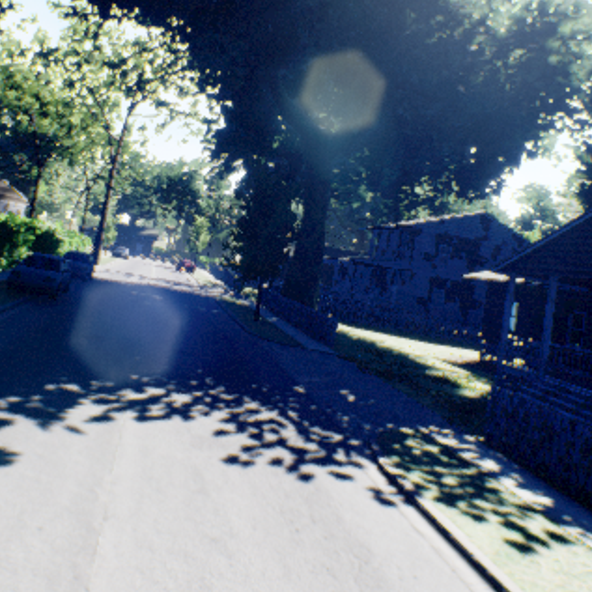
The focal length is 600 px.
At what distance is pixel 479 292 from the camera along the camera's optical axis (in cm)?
4977

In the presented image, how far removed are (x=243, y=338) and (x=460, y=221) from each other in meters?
30.5

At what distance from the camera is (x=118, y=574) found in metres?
5.90

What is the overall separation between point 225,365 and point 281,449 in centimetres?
688

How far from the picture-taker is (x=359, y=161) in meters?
43.0

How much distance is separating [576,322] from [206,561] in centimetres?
2644

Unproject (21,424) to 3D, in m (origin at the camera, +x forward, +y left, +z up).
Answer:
(9.12, 4.14, -1.87)

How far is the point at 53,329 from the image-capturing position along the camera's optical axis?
17.4m

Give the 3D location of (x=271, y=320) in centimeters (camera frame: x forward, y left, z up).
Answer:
(3303, 143, -109)

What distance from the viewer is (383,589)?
685 cm

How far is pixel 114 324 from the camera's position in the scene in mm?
20831

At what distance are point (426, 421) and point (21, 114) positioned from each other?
59.9 meters

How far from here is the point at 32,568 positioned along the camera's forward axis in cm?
565

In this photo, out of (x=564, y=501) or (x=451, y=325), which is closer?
(x=564, y=501)

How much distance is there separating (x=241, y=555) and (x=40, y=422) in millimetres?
4299

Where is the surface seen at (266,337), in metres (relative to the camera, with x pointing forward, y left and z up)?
(25.04, 1.31, -1.50)

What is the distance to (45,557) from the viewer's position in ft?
19.3

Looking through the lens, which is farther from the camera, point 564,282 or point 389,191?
point 389,191

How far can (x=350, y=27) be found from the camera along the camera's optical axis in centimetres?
2640

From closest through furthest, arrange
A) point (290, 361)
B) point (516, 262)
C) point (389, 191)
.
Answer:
point (290, 361)
point (516, 262)
point (389, 191)

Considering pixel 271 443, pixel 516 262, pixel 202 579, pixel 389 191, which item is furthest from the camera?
pixel 389 191

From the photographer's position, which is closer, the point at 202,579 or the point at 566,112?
the point at 202,579

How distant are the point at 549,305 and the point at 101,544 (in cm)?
1912
